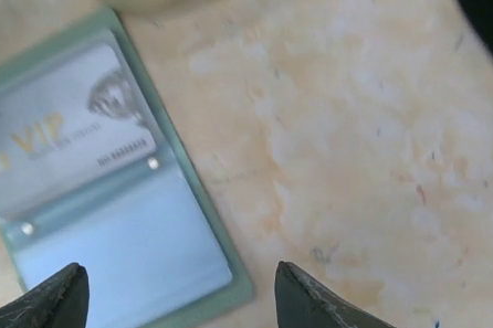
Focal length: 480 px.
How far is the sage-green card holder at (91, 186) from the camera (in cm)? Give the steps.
True size ≈ 9.9 cm
Edges: (12, 259), (193, 168)
Size in pixels = sqrt((193 - 12)^2 + (259 - 168)^2) = 203 px
Distance = focal length * true size / size in pixels = 480 * 9.9 / 203 = 23.4 cm
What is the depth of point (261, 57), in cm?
22.8
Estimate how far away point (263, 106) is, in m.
0.23
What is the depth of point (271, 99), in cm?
22.7
